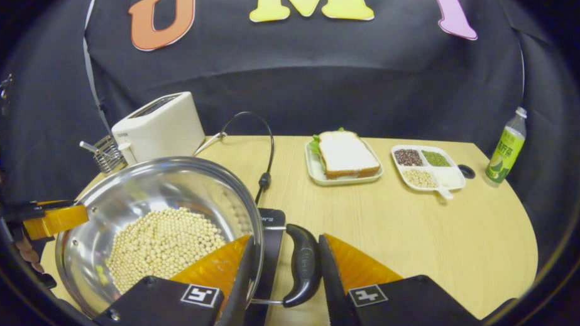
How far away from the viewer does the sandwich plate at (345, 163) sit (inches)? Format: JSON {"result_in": 14.3}
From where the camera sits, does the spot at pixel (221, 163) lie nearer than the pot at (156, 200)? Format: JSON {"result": false}
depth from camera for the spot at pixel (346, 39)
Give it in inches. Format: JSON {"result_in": 17.8}
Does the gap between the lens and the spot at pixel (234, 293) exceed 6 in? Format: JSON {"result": false}
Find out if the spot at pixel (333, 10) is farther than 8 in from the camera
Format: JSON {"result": true}
